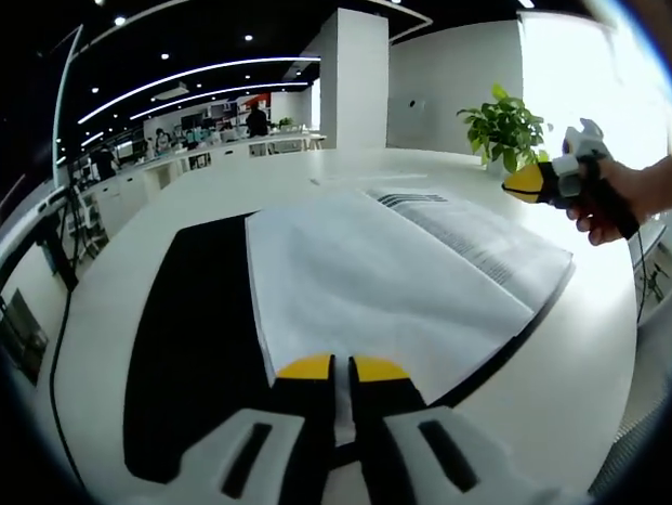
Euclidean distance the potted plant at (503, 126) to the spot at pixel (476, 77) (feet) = 7.7
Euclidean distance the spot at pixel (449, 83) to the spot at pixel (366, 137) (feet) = 4.8
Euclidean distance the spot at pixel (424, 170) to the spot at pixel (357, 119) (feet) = 7.8
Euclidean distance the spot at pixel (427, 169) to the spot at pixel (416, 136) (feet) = 9.5
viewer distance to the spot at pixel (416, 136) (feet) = 9.6
